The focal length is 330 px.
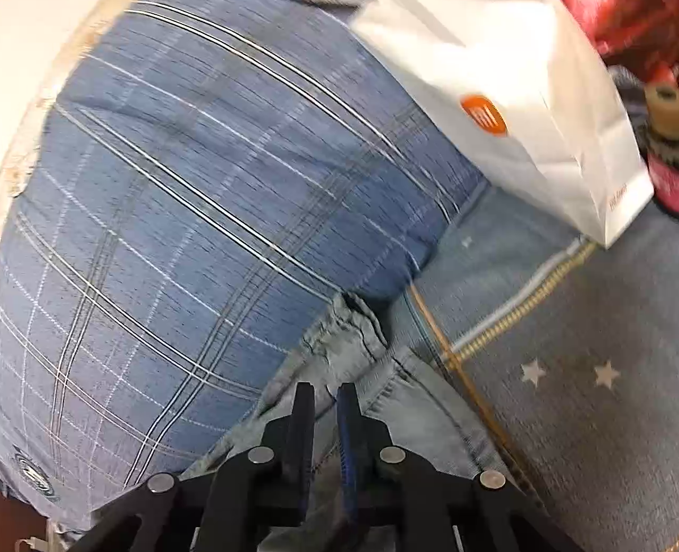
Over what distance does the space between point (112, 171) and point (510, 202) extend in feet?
1.23

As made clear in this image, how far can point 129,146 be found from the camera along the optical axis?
0.24 m

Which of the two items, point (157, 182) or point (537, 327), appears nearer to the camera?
point (537, 327)

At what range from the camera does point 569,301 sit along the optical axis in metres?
0.18

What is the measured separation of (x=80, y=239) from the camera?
26.3 centimetres

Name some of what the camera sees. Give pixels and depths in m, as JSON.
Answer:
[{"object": "pants", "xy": [352, 351], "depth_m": 0.281}, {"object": "starred seat fabric", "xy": [580, 372], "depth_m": 0.148}]

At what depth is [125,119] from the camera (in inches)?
9.27

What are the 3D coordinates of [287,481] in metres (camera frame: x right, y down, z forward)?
(-0.012, 0.049, 0.066)

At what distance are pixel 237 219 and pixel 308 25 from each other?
19.4cm

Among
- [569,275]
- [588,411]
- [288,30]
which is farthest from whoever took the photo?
[288,30]

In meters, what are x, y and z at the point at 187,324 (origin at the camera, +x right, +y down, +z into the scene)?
(-0.151, 0.047, 0.298)

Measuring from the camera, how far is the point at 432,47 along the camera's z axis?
0.17m

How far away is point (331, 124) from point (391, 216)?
0.10 m

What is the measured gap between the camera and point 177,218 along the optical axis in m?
0.27

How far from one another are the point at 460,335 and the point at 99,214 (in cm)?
34.8

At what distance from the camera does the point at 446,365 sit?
22.4 cm

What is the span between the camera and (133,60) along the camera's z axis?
0.22m

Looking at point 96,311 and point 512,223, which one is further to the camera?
point 96,311
